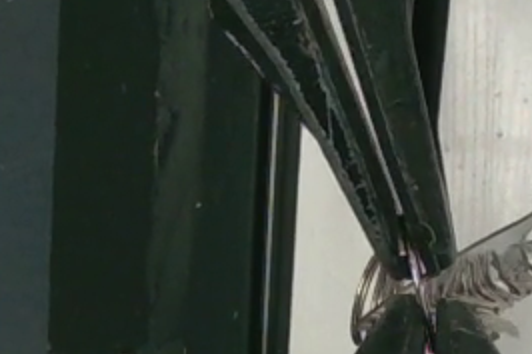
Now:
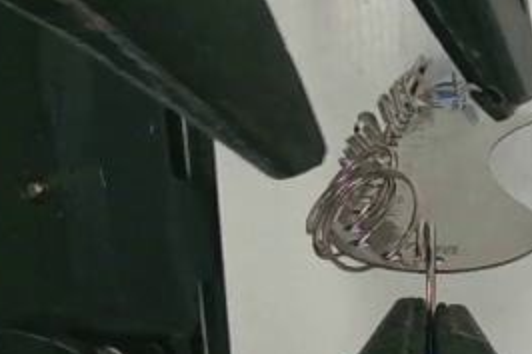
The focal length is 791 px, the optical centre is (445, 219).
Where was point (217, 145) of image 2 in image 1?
[292, 334]
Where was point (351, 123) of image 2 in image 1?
hidden
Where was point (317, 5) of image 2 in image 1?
hidden
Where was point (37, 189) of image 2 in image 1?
out of view
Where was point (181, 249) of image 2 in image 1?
out of view
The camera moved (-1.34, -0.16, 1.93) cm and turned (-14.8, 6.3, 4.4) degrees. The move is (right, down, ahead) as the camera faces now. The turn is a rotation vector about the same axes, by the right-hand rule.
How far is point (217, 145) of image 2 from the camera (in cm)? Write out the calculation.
Same point in image 1: (292, 334)
Lens distortion: small
Corrected for the turn = (292, 334) rotated by (14.8, -6.3, -4.4) degrees = (202, 144)
Shift in x = 202 - 217 = -15 px
Pixels from centre = 202 - 445 = -243 px
Depth = (focal length × move right - pixels from centre × move ahead) / shift = (791 × (-1.34) - (-243) × 1.93) / (-15) = (-1059.94 - (-468.99)) / (-15) = -590.95 / (-15) = 39.4 cm
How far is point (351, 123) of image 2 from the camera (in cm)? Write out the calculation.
Same point in image 1: hidden, so can't triangulate
Depth by eye ≈ 37.9 cm
